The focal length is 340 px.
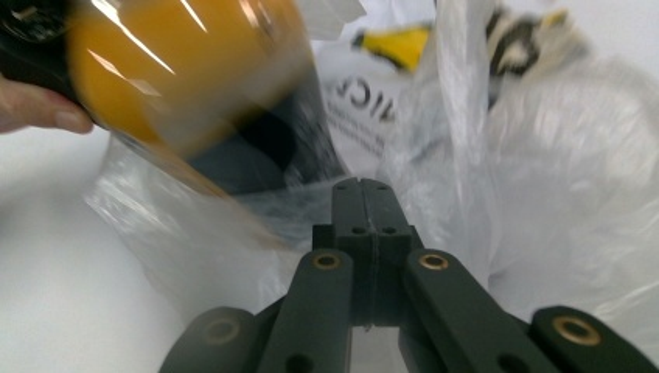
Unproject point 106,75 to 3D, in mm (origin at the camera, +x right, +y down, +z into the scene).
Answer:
(-58, -29, 87)

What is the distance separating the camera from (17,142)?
1.145 feet

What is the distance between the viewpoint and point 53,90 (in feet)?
0.51

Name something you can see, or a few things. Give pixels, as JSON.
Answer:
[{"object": "orange bottle", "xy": [177, 70]}]

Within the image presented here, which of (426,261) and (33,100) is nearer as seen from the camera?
(426,261)

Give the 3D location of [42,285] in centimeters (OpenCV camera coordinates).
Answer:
(-18.7, 6.5, 21.9)

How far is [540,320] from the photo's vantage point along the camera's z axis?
5.5 centimetres

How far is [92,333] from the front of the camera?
0.19m

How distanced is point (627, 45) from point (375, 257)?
0.23 meters

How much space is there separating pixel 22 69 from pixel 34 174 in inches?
8.00

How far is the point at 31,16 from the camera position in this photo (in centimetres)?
14.9

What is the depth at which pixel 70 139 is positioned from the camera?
322mm

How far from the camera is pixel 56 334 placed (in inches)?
7.61

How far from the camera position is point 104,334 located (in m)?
0.18

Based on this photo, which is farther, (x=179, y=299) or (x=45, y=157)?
(x=45, y=157)

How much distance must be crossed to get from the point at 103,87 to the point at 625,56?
26.1 cm

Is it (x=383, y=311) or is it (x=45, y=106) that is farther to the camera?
(x=45, y=106)
